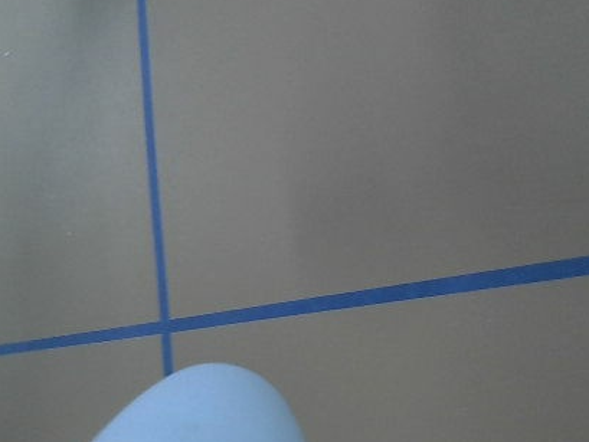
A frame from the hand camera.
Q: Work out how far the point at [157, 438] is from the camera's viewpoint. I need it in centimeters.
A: Roughly 13.9 centimeters.
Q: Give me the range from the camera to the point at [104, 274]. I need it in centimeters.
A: Its depth is about 56.0 centimeters.
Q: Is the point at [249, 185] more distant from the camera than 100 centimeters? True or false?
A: false
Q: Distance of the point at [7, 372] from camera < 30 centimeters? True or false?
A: false
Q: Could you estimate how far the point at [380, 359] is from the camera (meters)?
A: Depth: 0.409 meters.
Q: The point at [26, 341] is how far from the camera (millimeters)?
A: The point at [26, 341] sits about 610 millimeters away.
